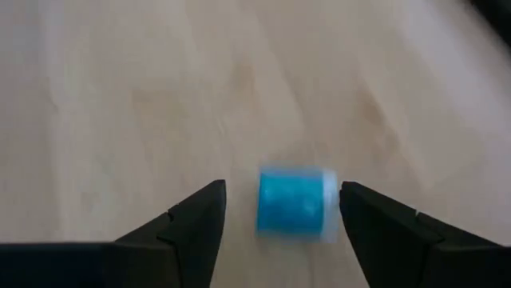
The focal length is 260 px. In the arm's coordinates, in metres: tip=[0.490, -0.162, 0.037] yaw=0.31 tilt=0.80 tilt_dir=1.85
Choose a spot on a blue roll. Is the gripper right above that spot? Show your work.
Blue roll: pixel (291, 203)
Where the gripper would land: (282, 190)
Error right in the image ≈ 0.003 m
Error up in the image ≈ -0.006 m
Image right, in the arm's axes = (cos(yaw), sin(yaw)) = (cos(0.31), sin(0.31)) = (0.952, 0.305)
Image up, in the arm's axes = (-sin(yaw), cos(yaw)) = (-0.305, 0.952)
Move = error right × image right + error up × image up = 0.003 × (0.952, 0.305) + (-0.006) × (-0.305, 0.952) = (0.005, -0.005) m
New position = tip + move = (0.490, -0.162) + (0.005, -0.005) = (0.495, -0.167) m
Length of the move = √(0.005² + (-0.005)²) = 0.007 m
Lined up (within 0.02 m)? 0.007 < 0.02, so yes
